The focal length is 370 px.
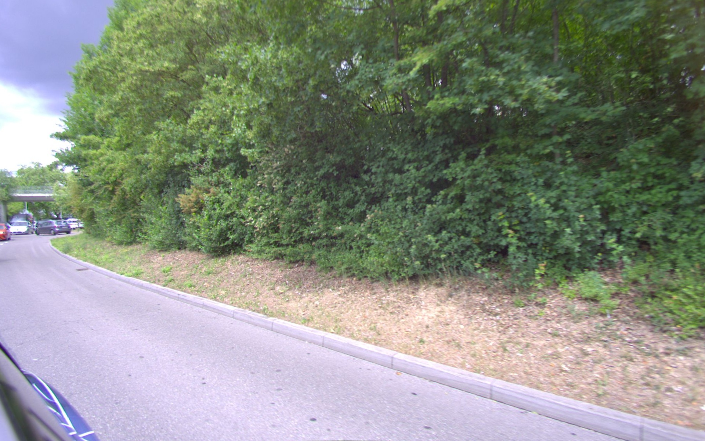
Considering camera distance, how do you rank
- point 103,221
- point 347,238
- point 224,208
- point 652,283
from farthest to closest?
point 103,221
point 224,208
point 347,238
point 652,283

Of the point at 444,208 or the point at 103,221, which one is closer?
the point at 444,208

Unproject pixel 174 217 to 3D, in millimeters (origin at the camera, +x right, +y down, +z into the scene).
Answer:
(-5253, -60, 11126)

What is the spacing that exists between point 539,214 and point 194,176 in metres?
8.25

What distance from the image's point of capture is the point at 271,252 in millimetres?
8164

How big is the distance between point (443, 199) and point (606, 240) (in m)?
1.90

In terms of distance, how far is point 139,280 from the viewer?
877cm

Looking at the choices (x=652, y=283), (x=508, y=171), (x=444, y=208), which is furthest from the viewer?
(x=444, y=208)

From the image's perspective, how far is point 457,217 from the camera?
487 centimetres

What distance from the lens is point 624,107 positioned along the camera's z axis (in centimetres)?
358

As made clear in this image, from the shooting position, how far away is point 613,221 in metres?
3.90

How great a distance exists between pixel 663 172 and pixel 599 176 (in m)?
0.62

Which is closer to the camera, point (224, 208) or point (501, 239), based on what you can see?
point (501, 239)

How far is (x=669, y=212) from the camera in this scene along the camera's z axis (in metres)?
3.97

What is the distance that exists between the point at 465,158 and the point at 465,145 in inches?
9.1

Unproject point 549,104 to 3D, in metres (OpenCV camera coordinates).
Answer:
(1.93, -1.06, 3.49)

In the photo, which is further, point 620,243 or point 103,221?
point 103,221

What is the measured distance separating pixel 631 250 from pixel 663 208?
0.53 m

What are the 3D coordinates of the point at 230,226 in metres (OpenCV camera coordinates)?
(-2.81, 0.16, 8.85)

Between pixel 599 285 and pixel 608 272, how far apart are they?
31 centimetres

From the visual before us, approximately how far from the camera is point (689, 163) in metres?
4.06

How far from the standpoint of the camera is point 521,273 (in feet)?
14.9

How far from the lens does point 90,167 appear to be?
52.6 feet
